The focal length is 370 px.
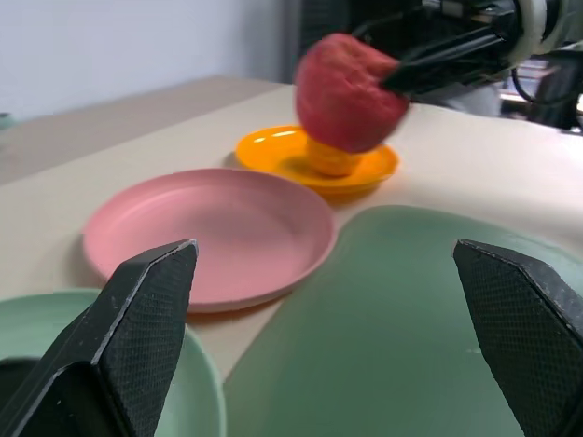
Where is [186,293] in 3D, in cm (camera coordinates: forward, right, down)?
(9.1, -2.6, 1.8)

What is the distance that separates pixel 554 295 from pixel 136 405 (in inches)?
3.05

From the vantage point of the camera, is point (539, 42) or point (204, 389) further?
point (539, 42)

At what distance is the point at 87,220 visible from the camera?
323 millimetres

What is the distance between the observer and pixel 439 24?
26.5 cm

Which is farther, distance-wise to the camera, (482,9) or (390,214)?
(390,214)

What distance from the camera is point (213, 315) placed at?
0.236 m

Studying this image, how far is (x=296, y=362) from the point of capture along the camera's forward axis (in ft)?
0.679

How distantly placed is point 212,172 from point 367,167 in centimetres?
19.1

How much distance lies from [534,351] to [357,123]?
0.595 feet

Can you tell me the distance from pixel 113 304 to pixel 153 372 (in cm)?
1.7

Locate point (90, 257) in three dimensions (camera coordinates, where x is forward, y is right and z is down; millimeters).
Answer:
(249, -137, 27)

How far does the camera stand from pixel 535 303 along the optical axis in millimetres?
68

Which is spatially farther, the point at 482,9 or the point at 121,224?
the point at 121,224

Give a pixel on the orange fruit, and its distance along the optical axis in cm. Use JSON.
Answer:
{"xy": [331, 161], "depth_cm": 41.1}

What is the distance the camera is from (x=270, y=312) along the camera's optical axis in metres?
0.241

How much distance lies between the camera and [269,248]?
0.299 metres

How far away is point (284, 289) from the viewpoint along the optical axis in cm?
24.8
